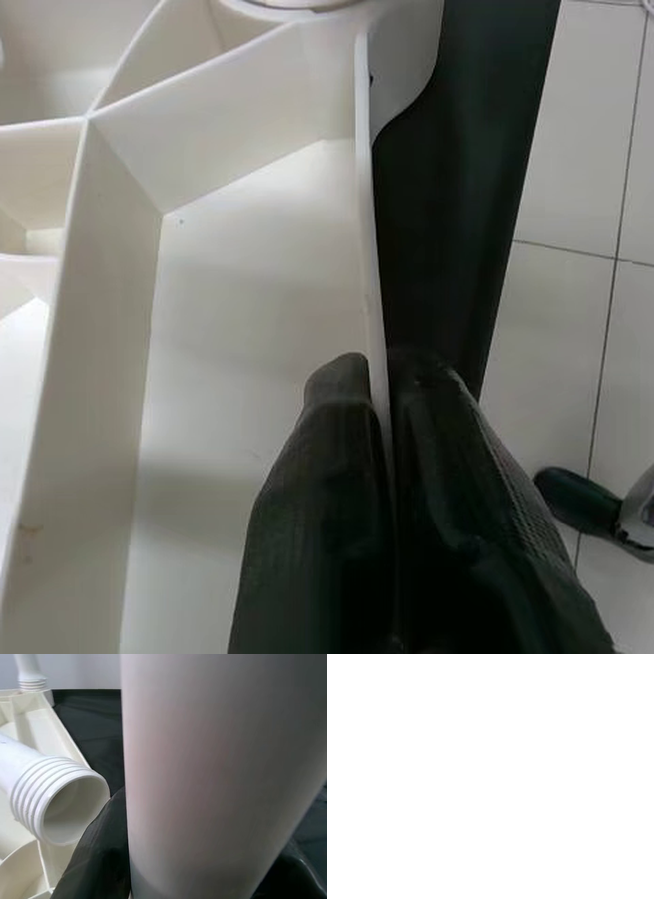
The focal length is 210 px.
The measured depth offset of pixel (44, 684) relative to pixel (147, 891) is 0.407 metres.
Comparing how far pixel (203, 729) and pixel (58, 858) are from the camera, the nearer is pixel (203, 729).
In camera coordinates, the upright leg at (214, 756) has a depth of 0.046 metres.
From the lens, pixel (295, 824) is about 0.056 metres away.
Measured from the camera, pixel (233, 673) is 0.038 metres away.
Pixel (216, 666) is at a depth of 0.039 metres.
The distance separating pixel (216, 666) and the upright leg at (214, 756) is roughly 0.018 metres.
